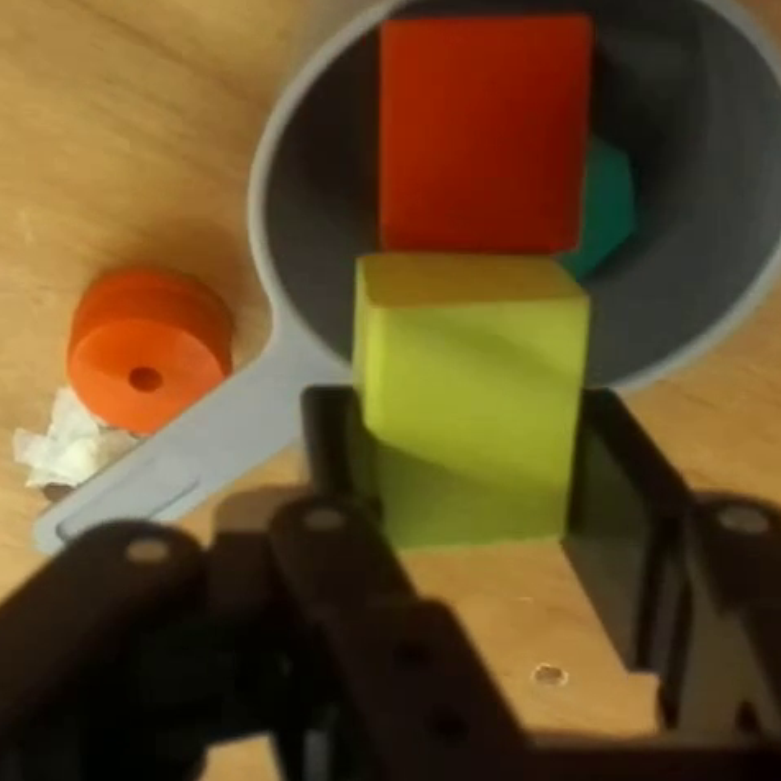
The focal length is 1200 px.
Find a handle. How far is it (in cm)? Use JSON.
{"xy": [238, 425], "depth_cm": 22.1}
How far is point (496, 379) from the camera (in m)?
0.154
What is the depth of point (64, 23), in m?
0.236
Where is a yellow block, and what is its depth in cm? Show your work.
Position in the image: (471, 324)
Opposite edges: (464, 544), (473, 255)
Span in pixels = sqrt((473 - 464)^2 + (544 - 255)^2) = 289 px
Actual span: about 3.9 cm
Depth = focal length * actual span / span in pixels = 1200 * 3.9 / 289 = 16.2 cm
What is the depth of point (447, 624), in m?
0.101
